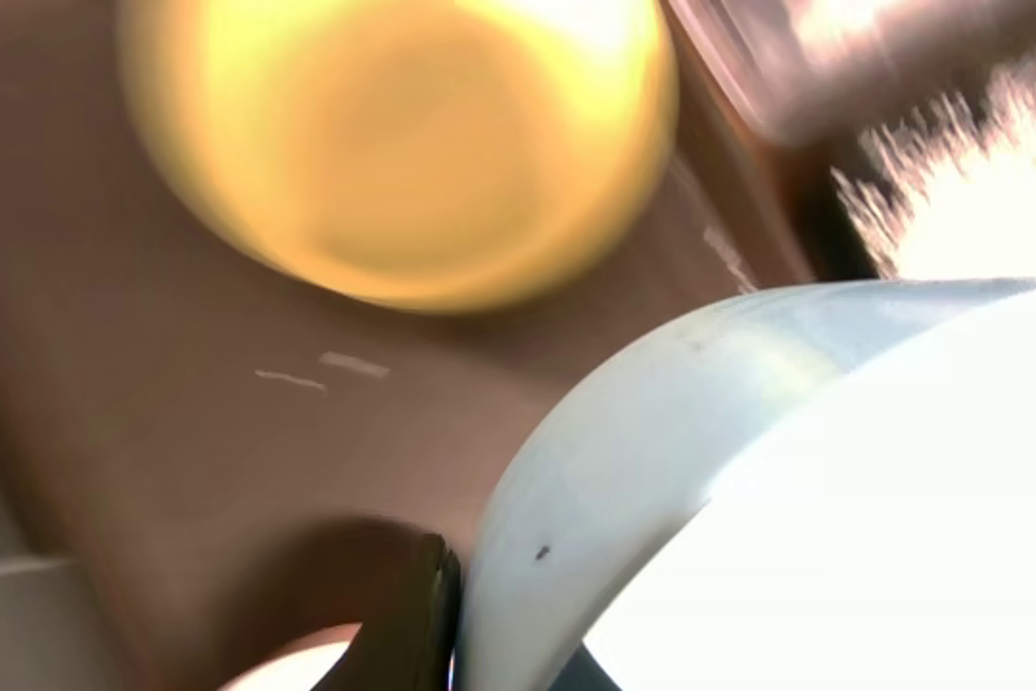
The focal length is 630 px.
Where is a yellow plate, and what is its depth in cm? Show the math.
Pixel: (413, 144)
Opposite edges: (154, 155), (666, 155)
Size in pixels = 666 − 154 = 512 px
True size ≈ 19.4 cm
Distance from the camera = focal length × true size ÷ size in pixels = 630 × 19.4 ÷ 512 = 23.9 cm
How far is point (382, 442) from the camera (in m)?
0.233
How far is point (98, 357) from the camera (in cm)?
22.8
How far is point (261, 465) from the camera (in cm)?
23.0
